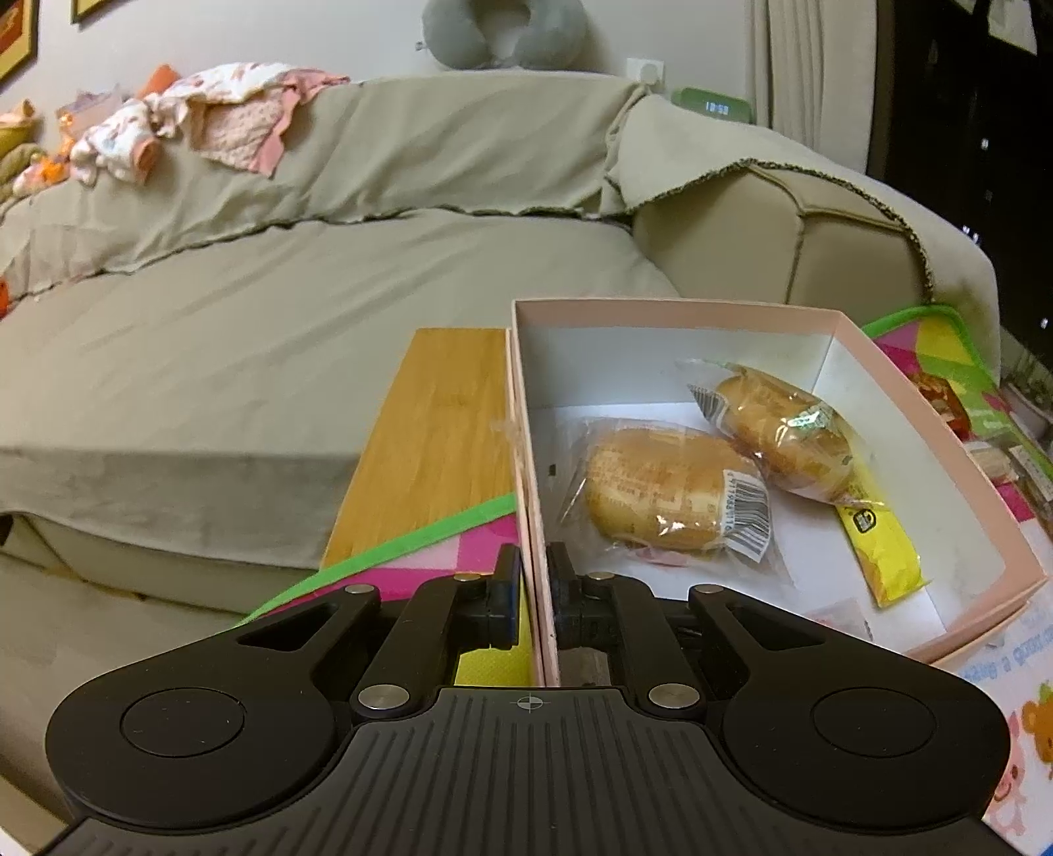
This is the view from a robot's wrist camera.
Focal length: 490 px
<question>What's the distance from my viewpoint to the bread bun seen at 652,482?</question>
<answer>Somewhere near 17.8 cm.</answer>
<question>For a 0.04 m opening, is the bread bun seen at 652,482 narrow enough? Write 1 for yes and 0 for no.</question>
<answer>0</answer>
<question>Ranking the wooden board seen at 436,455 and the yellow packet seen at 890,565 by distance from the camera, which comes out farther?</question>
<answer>It would be the wooden board.</answer>
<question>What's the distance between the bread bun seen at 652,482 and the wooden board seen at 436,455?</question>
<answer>Around 12.2 cm, point to point.</answer>
